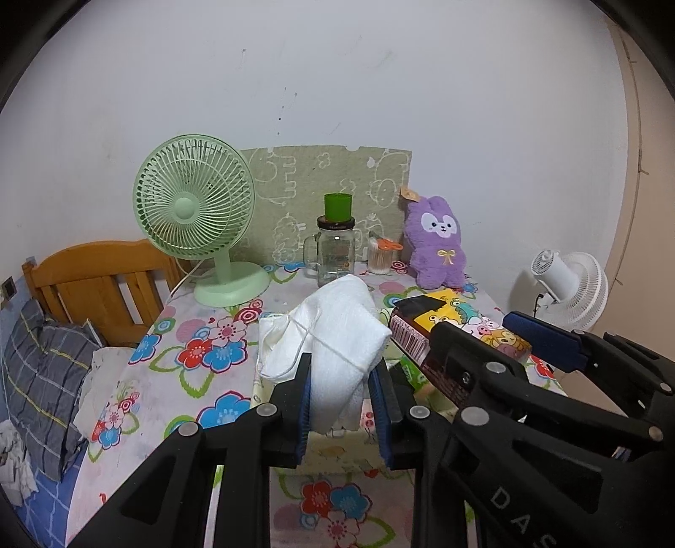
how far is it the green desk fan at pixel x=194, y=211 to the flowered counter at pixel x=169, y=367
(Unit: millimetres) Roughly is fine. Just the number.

242

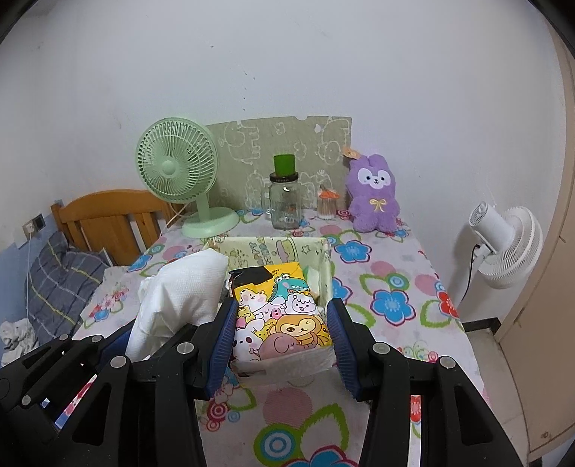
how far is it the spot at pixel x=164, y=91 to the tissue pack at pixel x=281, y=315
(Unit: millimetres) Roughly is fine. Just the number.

784

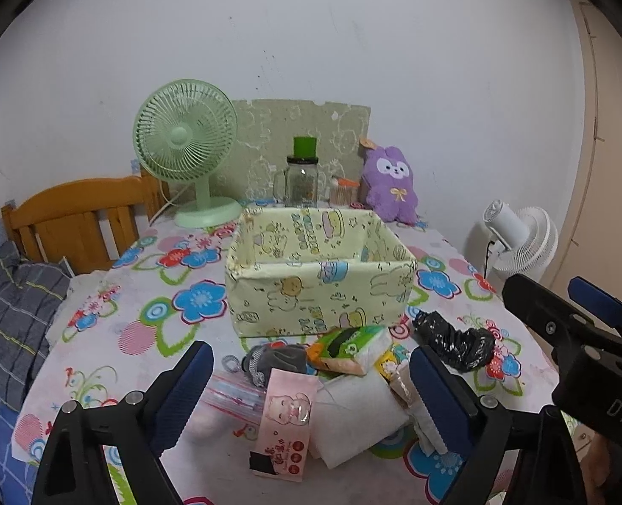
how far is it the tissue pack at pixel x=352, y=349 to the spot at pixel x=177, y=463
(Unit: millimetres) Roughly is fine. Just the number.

187

